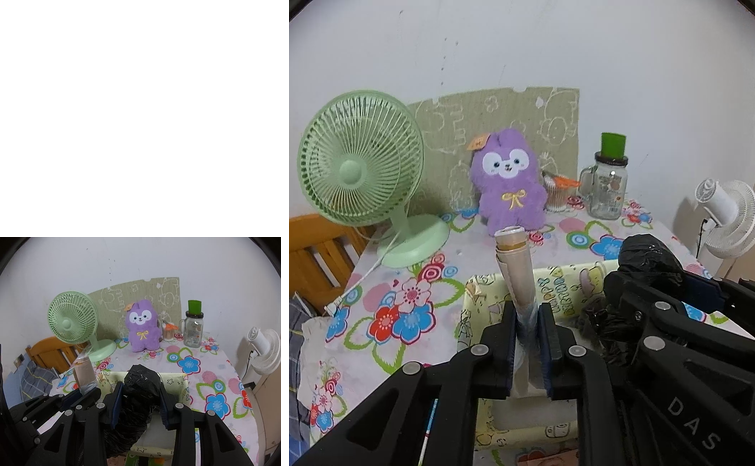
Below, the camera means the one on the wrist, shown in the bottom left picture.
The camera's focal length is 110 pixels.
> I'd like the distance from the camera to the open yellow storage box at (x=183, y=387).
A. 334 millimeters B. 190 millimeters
B. 190 millimeters
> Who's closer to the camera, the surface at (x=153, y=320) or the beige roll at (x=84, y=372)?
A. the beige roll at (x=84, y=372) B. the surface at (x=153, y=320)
A. the beige roll at (x=84, y=372)
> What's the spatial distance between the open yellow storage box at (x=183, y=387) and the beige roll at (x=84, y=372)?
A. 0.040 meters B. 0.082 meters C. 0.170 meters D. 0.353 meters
C. 0.170 meters
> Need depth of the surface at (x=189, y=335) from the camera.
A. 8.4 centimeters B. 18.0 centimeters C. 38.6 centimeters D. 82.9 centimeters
C. 38.6 centimeters
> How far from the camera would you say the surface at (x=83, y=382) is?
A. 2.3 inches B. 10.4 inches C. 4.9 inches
C. 4.9 inches
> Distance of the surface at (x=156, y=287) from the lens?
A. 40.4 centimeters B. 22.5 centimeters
A. 40.4 centimeters
